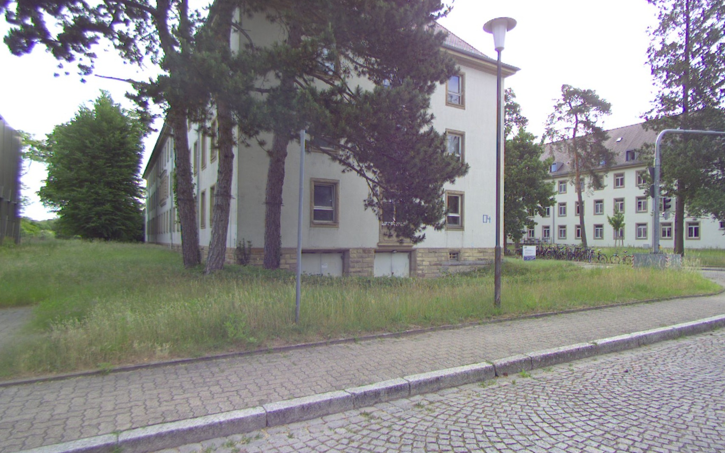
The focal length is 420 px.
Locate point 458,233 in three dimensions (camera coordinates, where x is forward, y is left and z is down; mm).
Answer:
(24800, -5725, 437)

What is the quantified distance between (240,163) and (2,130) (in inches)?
1037

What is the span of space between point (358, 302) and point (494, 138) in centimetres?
397

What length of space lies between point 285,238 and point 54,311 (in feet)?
43.4

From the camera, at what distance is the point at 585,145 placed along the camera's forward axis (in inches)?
2136

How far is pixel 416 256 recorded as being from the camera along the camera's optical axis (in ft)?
75.9

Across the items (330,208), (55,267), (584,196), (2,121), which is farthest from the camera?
(584,196)

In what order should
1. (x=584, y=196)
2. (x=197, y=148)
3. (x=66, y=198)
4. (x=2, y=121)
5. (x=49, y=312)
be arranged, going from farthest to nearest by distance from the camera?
(x=584, y=196)
(x=66, y=198)
(x=2, y=121)
(x=197, y=148)
(x=49, y=312)

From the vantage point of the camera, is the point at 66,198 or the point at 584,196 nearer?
the point at 66,198

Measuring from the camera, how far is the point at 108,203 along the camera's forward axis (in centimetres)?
4184

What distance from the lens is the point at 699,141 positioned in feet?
91.0

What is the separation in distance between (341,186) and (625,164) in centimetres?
5358

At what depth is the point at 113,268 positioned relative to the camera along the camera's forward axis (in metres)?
13.2

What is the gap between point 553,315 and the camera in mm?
7690

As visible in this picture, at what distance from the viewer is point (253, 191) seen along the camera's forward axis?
61.2 feet

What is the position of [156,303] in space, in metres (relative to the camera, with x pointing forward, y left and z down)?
(7.28, 3.57, 1.28)

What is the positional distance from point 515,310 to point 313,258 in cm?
1379

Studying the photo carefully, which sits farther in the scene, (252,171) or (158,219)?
(158,219)

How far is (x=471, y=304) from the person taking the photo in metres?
7.87

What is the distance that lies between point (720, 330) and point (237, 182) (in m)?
16.5

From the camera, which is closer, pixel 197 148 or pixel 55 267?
pixel 55 267

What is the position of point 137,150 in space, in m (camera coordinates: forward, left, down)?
(48.25, 25.62, -8.32)

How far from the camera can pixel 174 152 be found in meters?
14.3
